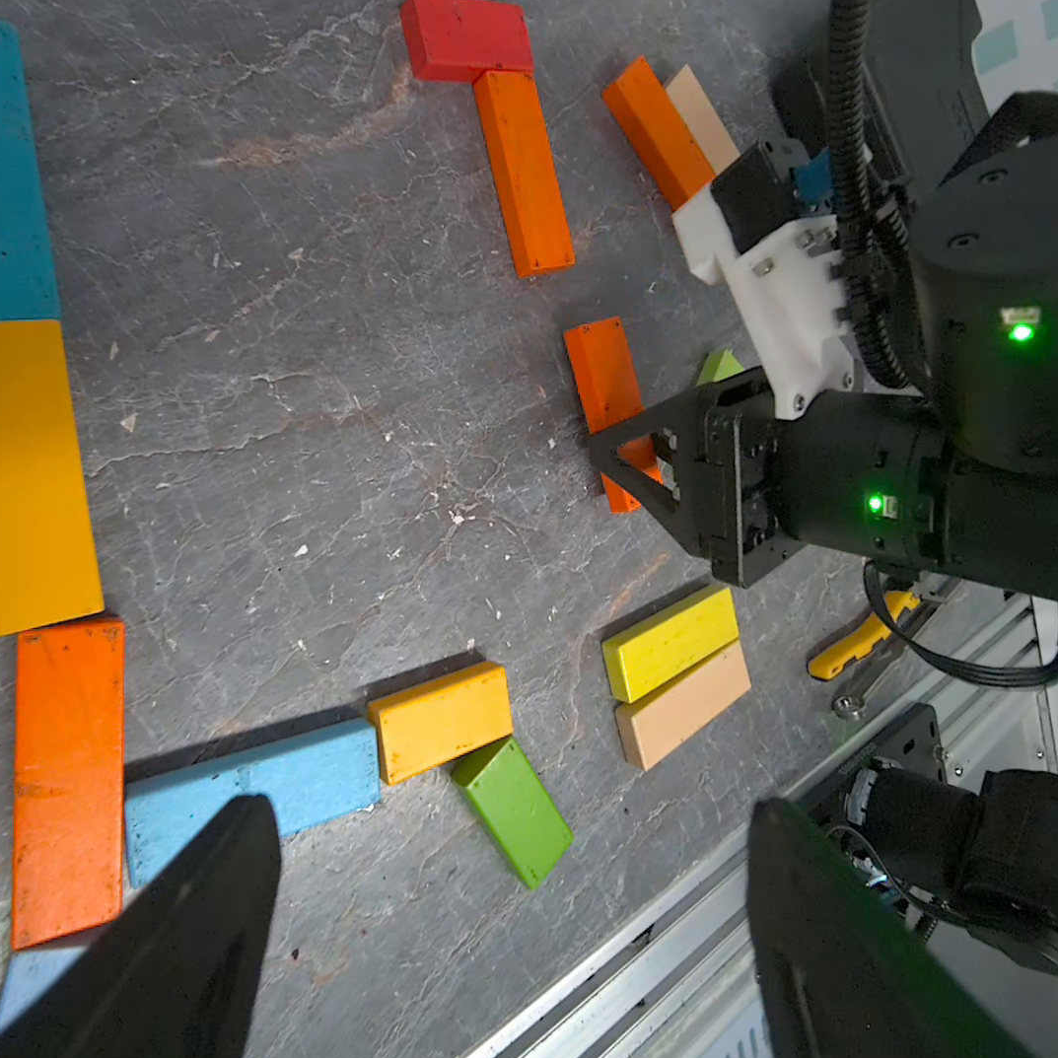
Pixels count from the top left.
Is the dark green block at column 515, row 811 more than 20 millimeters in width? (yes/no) Yes
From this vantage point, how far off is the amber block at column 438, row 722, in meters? I'd say 0.274 meters.
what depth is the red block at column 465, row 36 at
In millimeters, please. I'd estimate 304 millimeters.
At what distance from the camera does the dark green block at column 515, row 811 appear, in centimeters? Maybe 29.1 centimeters.
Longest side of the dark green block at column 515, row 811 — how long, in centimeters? That's around 6.5 centimeters.
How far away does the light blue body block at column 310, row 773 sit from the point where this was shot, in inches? Roughly 9.7 inches from the viewpoint.
